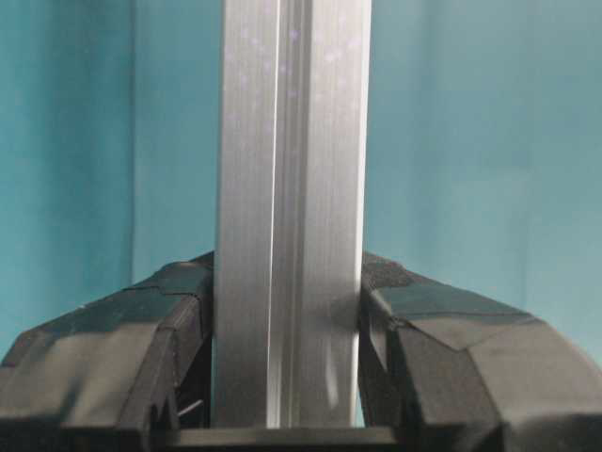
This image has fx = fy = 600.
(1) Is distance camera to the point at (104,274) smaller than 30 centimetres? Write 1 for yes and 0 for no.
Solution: 0
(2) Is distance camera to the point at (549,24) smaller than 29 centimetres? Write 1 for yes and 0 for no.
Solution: 0
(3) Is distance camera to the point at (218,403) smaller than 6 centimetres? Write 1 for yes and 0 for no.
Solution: 0
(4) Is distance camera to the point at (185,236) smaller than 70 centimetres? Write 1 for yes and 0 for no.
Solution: 1
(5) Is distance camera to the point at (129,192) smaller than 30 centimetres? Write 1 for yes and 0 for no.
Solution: 0
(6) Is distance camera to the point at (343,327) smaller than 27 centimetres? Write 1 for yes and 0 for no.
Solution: 1
